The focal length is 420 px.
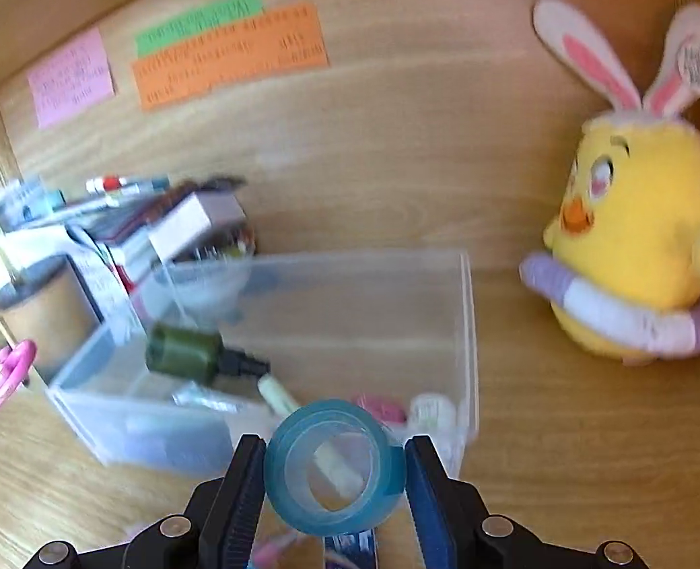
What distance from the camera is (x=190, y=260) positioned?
387mm

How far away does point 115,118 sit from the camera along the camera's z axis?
39.3 cm

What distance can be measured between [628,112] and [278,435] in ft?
0.964

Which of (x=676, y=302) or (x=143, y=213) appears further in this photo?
(x=143, y=213)

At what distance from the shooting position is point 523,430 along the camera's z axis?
23.2 cm

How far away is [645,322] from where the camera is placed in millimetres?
191

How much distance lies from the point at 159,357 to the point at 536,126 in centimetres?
36.1

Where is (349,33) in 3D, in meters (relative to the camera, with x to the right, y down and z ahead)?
(0.002, -0.220, 0.314)

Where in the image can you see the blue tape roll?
(334, 469)

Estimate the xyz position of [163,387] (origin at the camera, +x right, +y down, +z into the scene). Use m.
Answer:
(-0.156, 0.083, 0.315)

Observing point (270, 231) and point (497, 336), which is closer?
point (497, 336)

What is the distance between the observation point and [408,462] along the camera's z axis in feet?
0.346

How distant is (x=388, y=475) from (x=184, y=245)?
329 mm

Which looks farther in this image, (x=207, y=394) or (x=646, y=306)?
(x=207, y=394)

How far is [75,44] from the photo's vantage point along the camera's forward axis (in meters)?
0.343

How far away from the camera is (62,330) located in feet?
1.032

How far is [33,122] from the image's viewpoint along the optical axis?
1.328 feet

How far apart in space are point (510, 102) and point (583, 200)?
0.403ft

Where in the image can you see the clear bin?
(273, 330)
